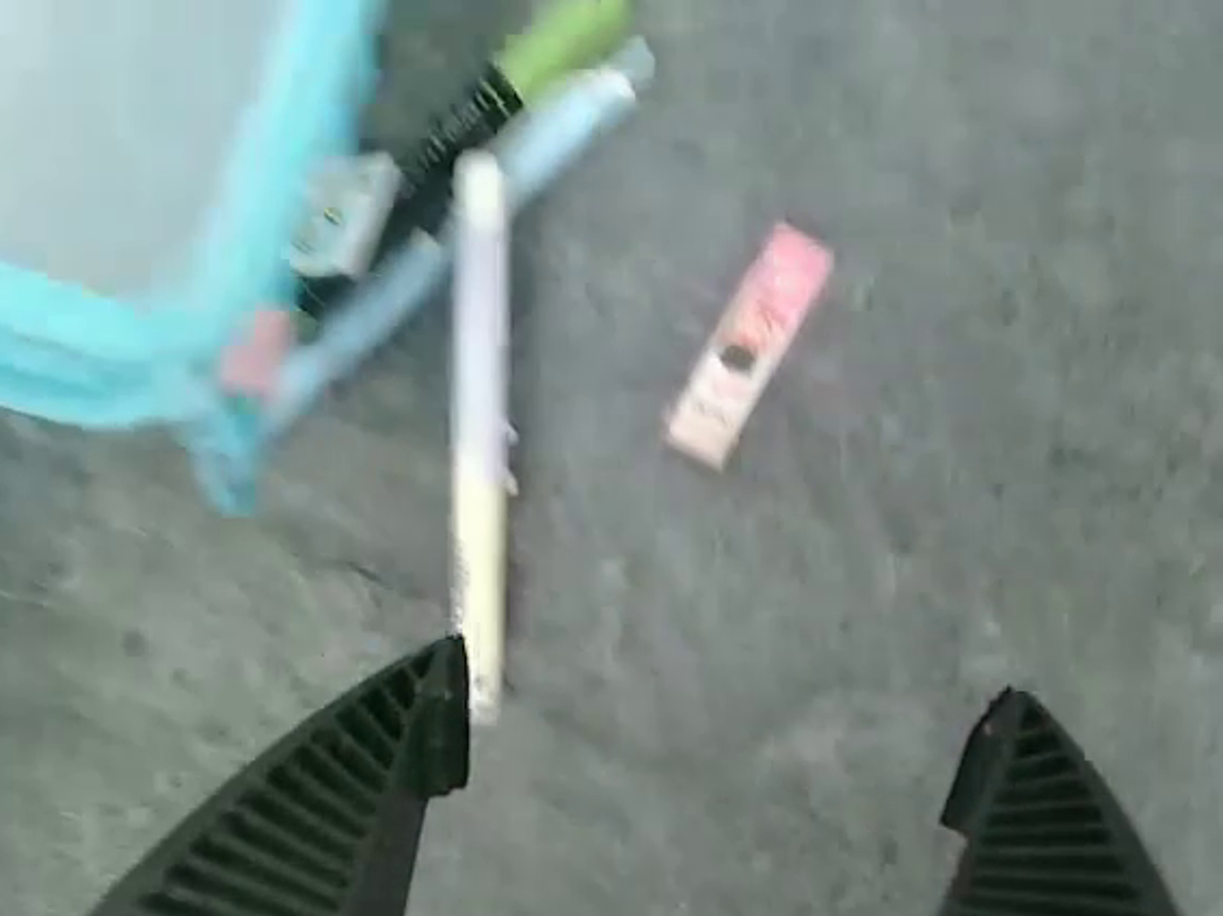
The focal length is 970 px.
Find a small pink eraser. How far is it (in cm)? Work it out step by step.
Location: (750, 348)
Endpoints: (687, 455), (808, 236)
Size in pixels = sqrt((808 - 687)^2 + (455 - 236)^2) = 250 px
Physical size: about 6.2 cm
Distance from the camera = focal length * physical size / size in pixels = 970 * 6.2 / 250 = 24.1 cm
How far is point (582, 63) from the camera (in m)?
0.245
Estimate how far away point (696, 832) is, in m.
0.265
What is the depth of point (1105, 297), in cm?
26.1
